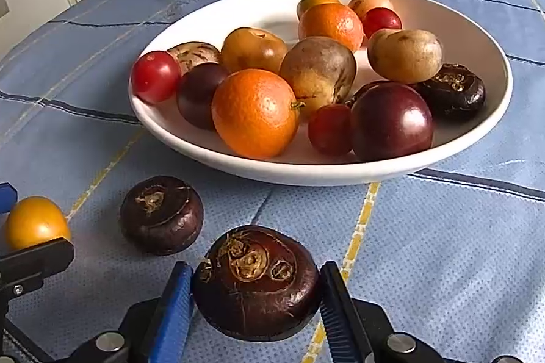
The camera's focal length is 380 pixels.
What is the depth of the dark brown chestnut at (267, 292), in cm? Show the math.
Physical span ≈ 3.8 cm
Edge pixels: (207, 252), (309, 320)
Span in pixels = √((309 − 207)² + (320 − 252)²) = 123 px
Distance from the camera = focal length × physical span / span in pixels = 380 × 3.8 / 123 = 11.7 cm
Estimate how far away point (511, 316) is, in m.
0.123
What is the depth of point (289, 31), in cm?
30.9
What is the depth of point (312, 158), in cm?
18.7
